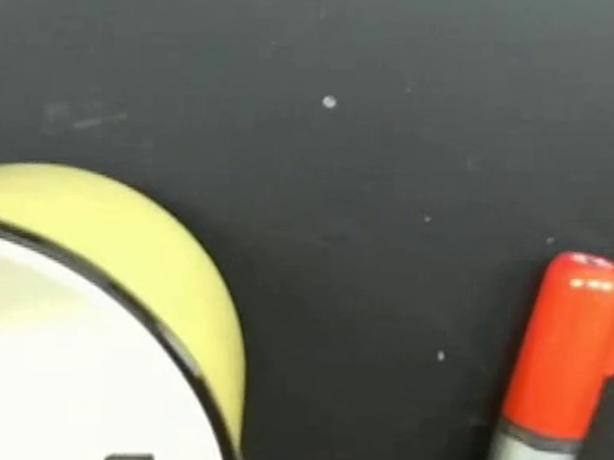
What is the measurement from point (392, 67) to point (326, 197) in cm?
3.0

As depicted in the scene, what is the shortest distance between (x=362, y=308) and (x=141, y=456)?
4.44 inches

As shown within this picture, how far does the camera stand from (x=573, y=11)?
244 millimetres

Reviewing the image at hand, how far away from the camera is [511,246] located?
0.253 m

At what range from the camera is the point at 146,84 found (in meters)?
0.247

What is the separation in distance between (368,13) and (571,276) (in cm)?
6.8

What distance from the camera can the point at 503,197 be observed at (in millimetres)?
251

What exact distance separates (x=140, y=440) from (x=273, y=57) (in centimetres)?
10.2

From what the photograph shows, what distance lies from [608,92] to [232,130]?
0.078 metres

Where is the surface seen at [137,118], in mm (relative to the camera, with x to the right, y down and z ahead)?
(-36, -23, 248)

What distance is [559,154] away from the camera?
249 mm

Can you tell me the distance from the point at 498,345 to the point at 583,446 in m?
0.031

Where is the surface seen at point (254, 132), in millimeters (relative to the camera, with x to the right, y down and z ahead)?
(-11, -20, 249)

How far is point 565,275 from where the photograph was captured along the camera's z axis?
24.0 cm

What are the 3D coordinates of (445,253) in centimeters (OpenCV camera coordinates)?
(3.0, 0.5, 25.3)

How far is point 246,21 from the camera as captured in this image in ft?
0.801

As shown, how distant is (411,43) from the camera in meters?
0.245

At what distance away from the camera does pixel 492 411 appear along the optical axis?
0.260 meters
